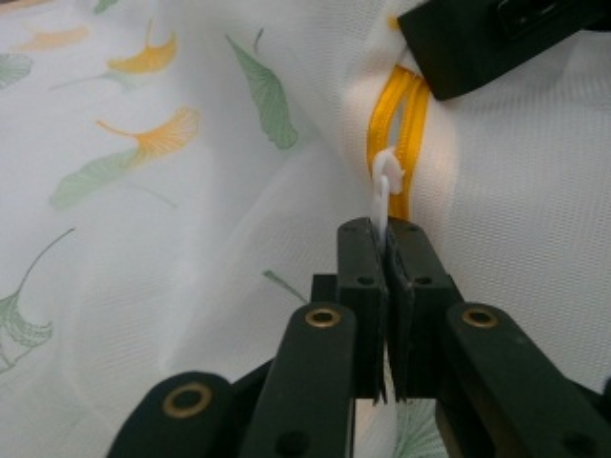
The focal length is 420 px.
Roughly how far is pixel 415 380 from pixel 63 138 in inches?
9.33

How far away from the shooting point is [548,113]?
11.4cm

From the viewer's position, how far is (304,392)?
0.170ft

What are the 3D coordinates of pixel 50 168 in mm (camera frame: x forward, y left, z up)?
(218, 129, 30)

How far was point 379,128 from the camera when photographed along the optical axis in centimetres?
9.9

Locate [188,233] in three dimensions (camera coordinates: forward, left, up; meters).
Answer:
(0.184, 0.050, -0.002)

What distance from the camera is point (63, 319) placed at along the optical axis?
15.5 cm

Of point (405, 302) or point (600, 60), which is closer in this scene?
point (405, 302)

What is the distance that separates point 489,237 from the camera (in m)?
0.094

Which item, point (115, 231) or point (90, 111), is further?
point (90, 111)

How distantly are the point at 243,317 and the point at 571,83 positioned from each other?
5.10 inches

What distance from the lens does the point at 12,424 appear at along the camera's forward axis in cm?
13.0

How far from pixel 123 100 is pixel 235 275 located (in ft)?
0.535

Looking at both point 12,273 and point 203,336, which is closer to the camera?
point 203,336

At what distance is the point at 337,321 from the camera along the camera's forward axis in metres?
0.066

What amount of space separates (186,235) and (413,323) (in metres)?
0.133

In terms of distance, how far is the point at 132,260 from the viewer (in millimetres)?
174
